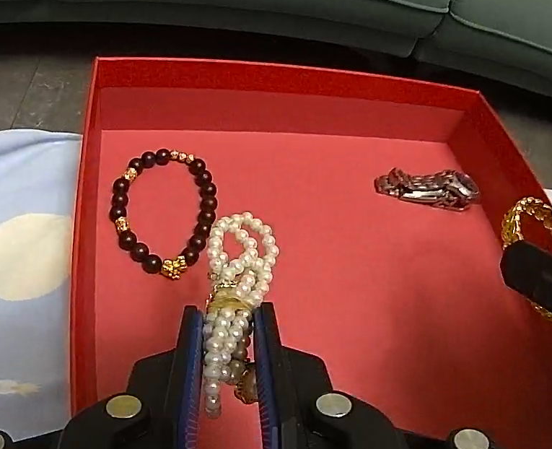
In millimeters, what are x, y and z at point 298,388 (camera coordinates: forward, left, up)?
(89, -5, -34)

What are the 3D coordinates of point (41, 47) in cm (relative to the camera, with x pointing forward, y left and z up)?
(84.7, 51.9, 39.8)

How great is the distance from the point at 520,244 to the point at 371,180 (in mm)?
122

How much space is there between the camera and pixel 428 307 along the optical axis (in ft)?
0.721

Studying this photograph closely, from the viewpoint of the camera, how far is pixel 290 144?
260 mm

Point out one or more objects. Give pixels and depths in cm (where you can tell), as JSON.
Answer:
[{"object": "white pearl bracelet", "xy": [239, 263]}, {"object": "red tray", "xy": [266, 86], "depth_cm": 23.4}, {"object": "dark bead bracelet", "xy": [165, 216]}, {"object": "silver watch", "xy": [428, 188], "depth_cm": 25.6}]

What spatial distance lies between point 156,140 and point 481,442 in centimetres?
21.4

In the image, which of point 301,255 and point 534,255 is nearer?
point 534,255

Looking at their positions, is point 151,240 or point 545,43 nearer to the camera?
point 151,240

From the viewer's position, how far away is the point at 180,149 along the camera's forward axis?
0.237 metres

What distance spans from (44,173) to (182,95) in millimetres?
84

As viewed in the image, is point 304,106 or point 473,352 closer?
point 473,352

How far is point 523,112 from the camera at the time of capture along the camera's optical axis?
117.3 cm

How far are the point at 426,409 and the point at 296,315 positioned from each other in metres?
0.076

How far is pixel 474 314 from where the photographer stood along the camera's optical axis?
0.224 metres

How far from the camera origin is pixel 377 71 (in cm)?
91.9

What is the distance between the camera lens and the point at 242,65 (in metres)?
0.219

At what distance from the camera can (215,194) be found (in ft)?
0.741
